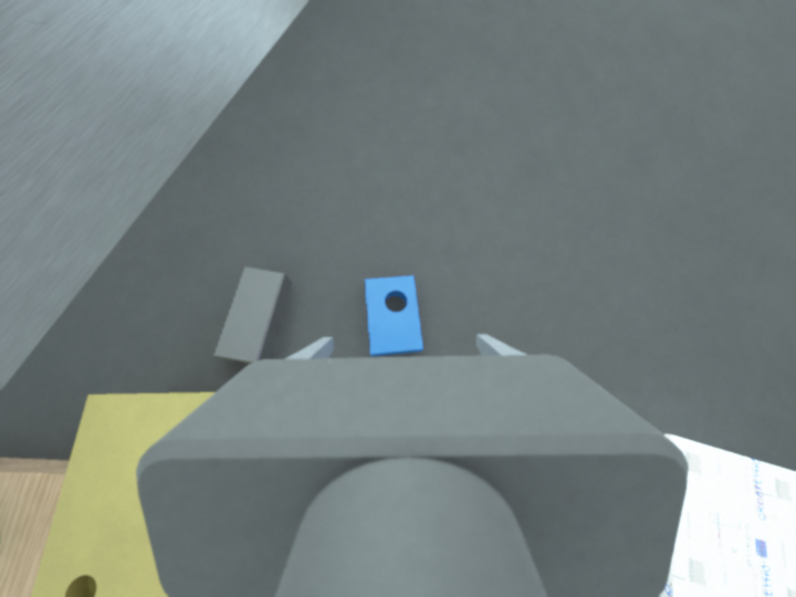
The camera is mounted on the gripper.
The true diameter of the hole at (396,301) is 1.9 cm.
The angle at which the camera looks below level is 72 degrees.
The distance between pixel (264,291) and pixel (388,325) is 9.8 cm.
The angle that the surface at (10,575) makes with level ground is 0 degrees.
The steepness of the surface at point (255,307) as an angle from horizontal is 0 degrees.
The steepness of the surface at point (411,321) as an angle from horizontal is 0 degrees.
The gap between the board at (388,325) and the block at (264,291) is 6.2 cm.
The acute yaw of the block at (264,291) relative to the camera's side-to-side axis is 81 degrees.
